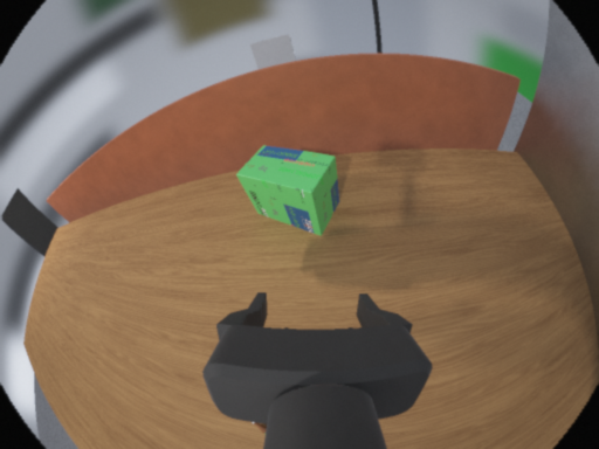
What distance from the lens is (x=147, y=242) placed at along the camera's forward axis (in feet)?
1.13

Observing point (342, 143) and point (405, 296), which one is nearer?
point (405, 296)

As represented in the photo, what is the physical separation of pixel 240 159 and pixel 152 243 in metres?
0.28

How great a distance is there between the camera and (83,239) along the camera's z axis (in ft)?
1.45

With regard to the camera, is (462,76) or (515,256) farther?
(462,76)

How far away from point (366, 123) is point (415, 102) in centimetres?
11.7

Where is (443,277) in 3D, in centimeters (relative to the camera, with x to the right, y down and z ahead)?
(17.3, 6.4, 20.5)

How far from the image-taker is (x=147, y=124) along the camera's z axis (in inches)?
14.39

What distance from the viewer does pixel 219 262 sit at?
0.931 feet

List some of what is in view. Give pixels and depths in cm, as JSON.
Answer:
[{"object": "box", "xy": [293, 186], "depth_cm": 21.8}]

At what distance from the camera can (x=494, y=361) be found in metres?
0.13

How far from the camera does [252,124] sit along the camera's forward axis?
0.40 metres

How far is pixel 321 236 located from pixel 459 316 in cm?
20.3

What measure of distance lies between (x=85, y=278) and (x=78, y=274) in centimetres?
7.7

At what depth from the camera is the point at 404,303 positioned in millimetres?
202

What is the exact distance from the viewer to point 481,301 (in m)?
0.17

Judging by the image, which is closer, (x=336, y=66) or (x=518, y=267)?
(x=518, y=267)

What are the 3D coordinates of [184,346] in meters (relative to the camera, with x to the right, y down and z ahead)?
(-0.153, 0.163, 0.218)
